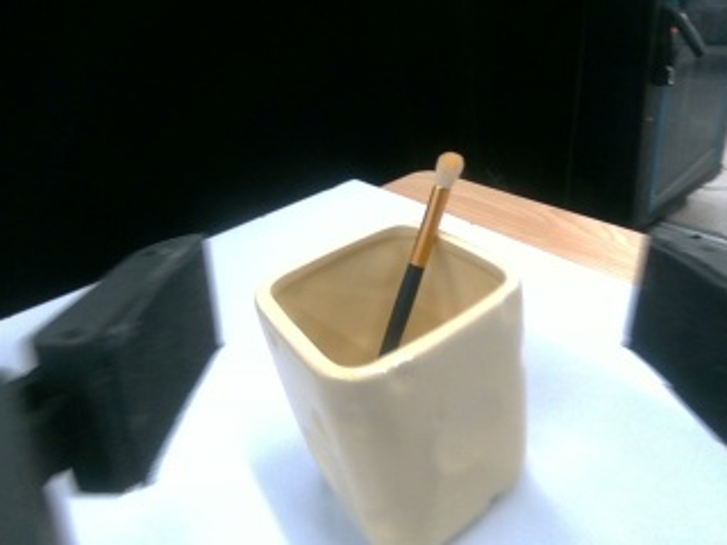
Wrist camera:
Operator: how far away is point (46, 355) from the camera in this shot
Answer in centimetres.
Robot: 6.6 cm from the camera.
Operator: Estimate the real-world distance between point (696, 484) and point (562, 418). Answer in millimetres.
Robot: approx 64 mm
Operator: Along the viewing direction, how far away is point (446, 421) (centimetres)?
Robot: Somewhere near 17.1 cm.
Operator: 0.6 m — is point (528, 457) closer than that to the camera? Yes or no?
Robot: yes
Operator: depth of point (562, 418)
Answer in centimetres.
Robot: It's about 25.3 cm away.
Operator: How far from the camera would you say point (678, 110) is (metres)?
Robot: Maybe 1.544 m.
